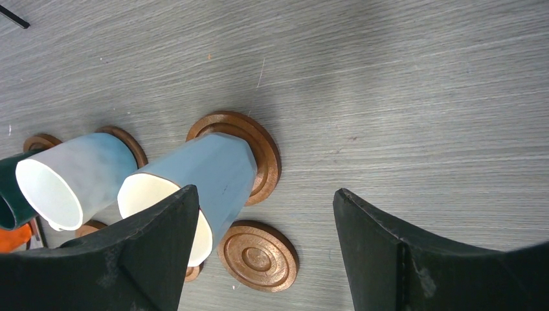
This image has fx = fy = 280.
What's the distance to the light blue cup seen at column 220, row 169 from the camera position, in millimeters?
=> Approximately 219 millimeters
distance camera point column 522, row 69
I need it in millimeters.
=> Approximately 192 millimeters
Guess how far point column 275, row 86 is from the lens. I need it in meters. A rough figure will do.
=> Approximately 0.26 meters
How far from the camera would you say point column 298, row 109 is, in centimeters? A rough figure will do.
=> Approximately 26 centimeters
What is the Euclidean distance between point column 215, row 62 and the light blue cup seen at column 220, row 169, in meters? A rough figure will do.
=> Approximately 0.11 meters
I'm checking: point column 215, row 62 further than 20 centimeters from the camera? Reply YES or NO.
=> YES
